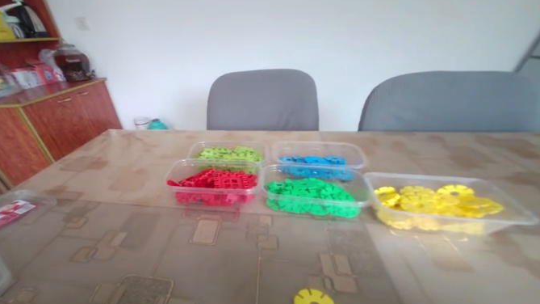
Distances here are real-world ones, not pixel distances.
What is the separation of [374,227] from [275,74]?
75.5cm

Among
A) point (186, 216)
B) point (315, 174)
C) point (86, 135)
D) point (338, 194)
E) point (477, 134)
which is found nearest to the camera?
point (186, 216)

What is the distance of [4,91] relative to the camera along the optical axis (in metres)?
1.076

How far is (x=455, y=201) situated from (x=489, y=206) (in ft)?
0.110

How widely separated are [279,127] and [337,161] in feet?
1.689

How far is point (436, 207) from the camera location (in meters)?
0.401

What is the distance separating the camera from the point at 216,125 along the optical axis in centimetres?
100.4

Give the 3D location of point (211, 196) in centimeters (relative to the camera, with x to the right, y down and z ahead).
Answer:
(-9.4, 9.5, 39.7)

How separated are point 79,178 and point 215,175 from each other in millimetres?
317

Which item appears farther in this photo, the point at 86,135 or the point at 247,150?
the point at 86,135

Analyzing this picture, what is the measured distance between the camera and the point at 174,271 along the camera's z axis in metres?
0.300

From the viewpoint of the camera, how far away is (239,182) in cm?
41.0

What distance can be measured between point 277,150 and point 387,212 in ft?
0.767

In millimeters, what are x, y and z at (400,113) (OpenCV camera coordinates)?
(341, -139, 786)

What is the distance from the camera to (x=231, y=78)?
923mm

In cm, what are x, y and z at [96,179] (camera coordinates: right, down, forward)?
(-36.4, 7.8, 47.2)

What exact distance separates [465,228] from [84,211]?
22.00 inches

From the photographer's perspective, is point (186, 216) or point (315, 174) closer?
point (186, 216)

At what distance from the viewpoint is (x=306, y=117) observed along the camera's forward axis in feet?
3.246

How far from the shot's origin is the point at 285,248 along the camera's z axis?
1.157 ft

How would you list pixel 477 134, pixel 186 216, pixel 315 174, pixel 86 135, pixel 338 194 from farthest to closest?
1. pixel 86 135
2. pixel 477 134
3. pixel 315 174
4. pixel 338 194
5. pixel 186 216

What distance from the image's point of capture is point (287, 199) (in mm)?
413

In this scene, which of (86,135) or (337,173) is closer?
(337,173)
